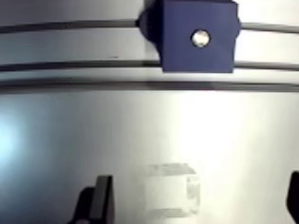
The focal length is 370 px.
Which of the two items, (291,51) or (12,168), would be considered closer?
(291,51)

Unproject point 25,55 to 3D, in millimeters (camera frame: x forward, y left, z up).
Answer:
(427, 152, 71)

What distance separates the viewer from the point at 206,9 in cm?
34.4

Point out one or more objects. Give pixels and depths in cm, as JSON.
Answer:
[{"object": "blue block", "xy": [175, 26], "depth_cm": 35.0}]

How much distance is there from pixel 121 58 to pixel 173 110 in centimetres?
9.2

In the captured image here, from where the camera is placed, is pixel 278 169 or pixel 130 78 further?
pixel 278 169

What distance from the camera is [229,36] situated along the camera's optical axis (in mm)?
356

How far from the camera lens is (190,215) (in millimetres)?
531

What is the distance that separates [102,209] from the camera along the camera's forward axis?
5.26 inches

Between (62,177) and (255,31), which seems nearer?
(255,31)

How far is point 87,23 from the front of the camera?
420mm

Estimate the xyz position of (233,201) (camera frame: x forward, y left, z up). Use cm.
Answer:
(52.5, -12.6, -13.3)

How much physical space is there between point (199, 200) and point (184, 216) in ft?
0.12

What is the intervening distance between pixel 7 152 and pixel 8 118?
0.177ft

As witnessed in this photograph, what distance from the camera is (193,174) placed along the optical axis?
0.50m

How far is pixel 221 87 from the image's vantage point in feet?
1.48

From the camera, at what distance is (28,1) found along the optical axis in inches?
15.66

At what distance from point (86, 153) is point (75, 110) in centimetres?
6.4
